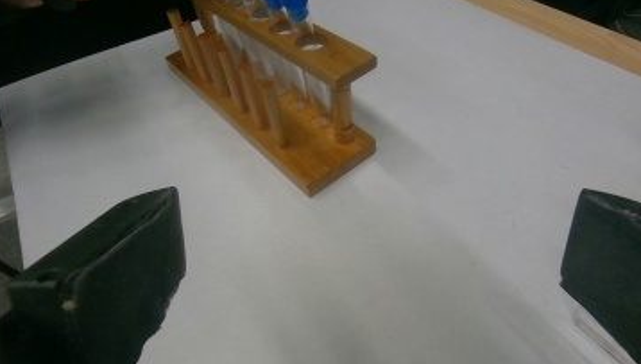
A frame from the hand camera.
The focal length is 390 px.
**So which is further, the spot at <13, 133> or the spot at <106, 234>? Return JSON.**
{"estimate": "spot at <13, 133>"}

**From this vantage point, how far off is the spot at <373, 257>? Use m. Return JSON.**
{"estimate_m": 0.247}

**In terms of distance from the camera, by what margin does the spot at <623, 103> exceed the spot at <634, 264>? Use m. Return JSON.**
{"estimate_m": 0.252}

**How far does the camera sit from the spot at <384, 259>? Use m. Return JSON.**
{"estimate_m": 0.246}

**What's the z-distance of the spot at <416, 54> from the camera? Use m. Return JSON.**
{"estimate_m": 0.394}

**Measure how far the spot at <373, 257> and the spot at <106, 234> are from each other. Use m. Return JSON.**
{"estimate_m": 0.197}

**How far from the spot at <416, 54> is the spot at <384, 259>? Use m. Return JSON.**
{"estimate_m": 0.239}

